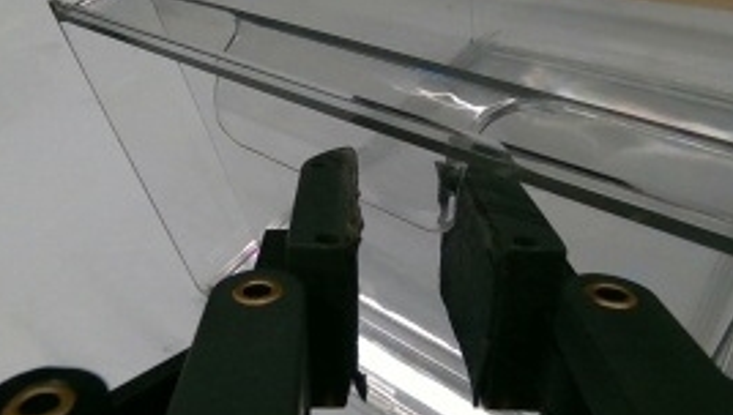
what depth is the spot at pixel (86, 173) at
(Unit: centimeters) It's about 27.8 cm away.
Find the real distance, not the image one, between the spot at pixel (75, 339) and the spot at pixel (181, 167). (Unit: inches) They're about 3.4 in apart.
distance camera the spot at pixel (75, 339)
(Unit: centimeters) 20.8 cm.
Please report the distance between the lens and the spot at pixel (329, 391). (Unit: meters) I'd say 0.084 m.
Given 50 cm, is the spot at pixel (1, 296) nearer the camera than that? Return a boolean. True
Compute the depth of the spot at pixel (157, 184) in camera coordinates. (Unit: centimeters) I'd estimate 17.0 cm.
